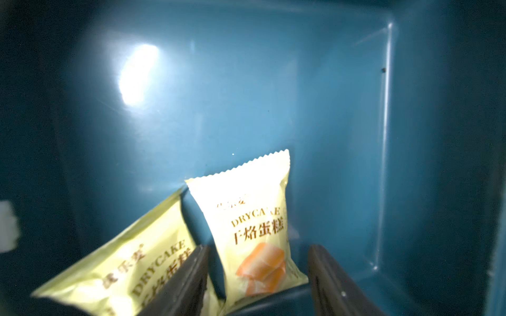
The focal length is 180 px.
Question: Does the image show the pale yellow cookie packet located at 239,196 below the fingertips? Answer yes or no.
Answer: No

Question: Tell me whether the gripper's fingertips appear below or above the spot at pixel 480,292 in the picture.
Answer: Above

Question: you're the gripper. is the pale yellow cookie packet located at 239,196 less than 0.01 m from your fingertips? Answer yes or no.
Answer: No

